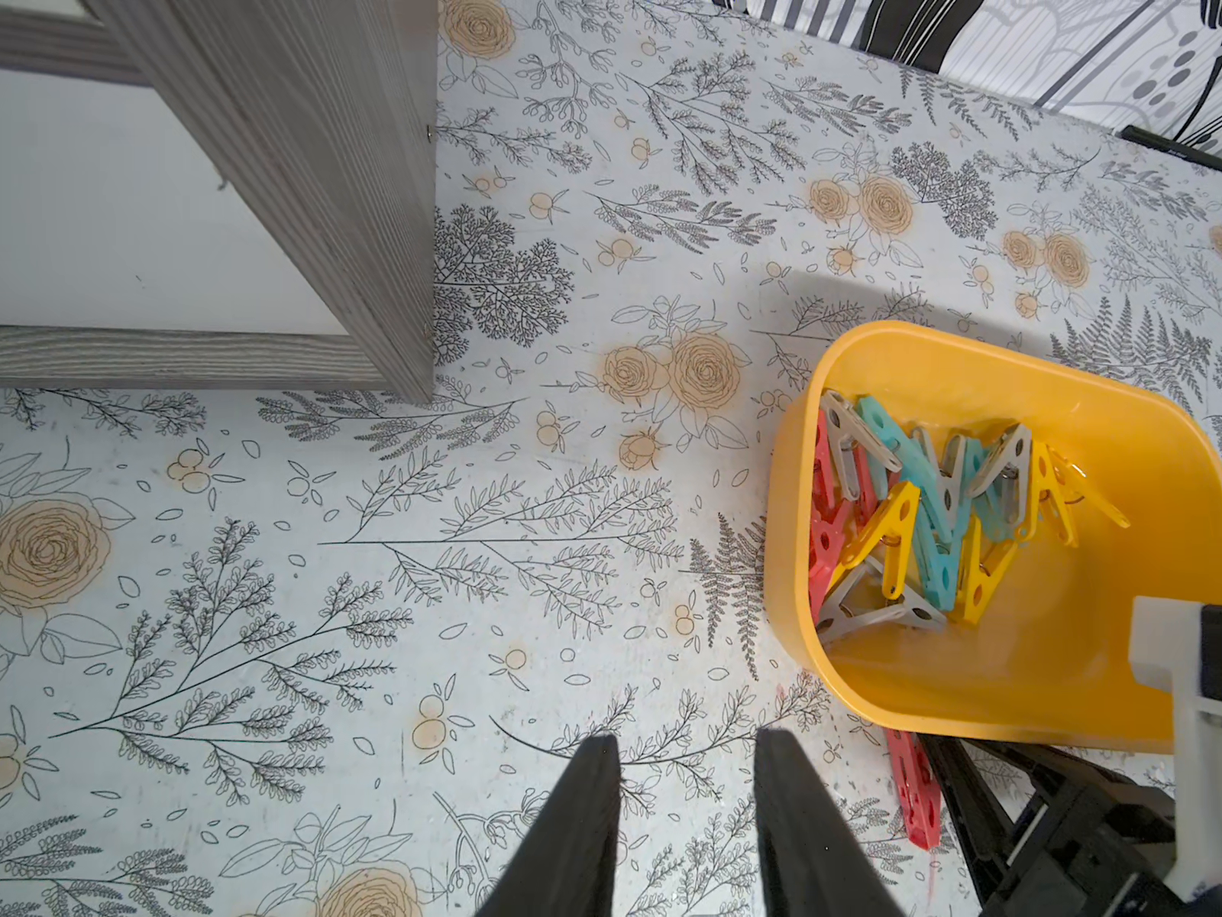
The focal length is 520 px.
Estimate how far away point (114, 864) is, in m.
0.183
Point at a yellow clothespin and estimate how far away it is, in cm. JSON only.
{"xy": [887, 529], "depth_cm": 25.8}
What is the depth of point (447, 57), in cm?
27.6
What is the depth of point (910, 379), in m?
0.270
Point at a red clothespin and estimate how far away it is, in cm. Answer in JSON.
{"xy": [918, 788], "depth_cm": 24.7}
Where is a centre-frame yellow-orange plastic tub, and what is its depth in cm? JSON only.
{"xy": [1030, 676], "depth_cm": 28.4}
